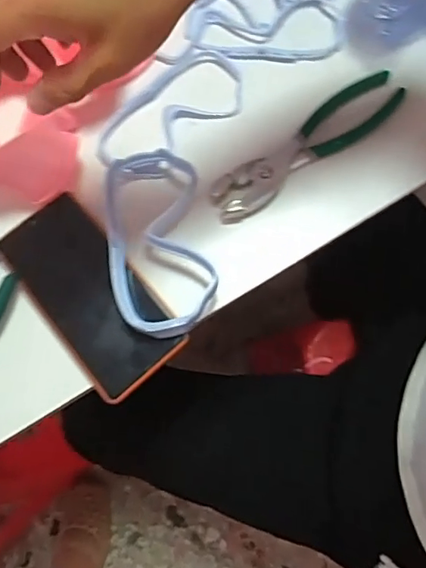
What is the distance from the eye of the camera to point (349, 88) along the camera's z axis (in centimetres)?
45.2

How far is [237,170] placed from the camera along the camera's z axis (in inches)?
17.15

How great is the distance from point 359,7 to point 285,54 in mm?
75

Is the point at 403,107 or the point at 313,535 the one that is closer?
the point at 403,107

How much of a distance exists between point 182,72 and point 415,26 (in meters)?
0.221

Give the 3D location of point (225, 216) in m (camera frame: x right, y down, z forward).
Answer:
(0.010, -0.057, 0.424)

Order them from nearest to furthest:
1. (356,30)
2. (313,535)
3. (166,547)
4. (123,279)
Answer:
1. (123,279)
2. (356,30)
3. (313,535)
4. (166,547)

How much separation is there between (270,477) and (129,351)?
0.994 ft

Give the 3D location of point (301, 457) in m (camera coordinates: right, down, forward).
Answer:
(0.103, 0.196, 0.629)

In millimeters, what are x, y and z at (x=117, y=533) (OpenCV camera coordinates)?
(-191, 494, 1118)

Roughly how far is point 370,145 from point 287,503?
405mm

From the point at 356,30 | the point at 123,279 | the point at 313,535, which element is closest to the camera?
the point at 123,279

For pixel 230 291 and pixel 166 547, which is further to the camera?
pixel 166 547

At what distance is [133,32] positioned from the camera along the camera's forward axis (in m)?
0.235

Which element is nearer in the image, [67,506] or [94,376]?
[94,376]

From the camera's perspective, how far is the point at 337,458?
2.031ft

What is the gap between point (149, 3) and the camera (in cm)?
22.9

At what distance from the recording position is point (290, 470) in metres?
0.626

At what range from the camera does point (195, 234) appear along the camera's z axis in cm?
42.5

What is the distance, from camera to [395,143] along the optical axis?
0.445m

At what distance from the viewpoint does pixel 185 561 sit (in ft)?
3.609

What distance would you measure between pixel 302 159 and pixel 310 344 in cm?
34.2

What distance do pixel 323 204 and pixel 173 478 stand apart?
1.269 ft
